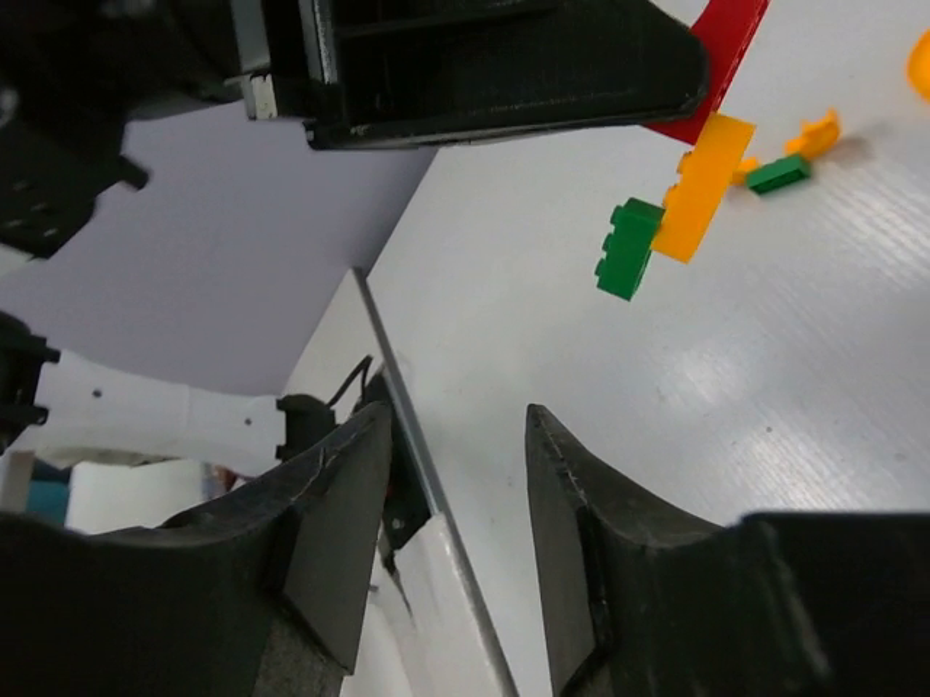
For this image, determine the depth of the curved orange lego at (818,137). Tell me briefly. It's roughly 0.31 m from the lens.
How far apart sideways are the gripper tips and the curved orange lego at (818,137), and in what direction? Tell me briefly. It comes to 0.19 m right.
Report the distance the small green lego at (792,167) lies ahead of the fingertips along the gripper's heading. Tell me briefly. About 0.21 m.
To grab the small green lego at (792,167), do I steer left or right? Tell me briefly. Should be right.
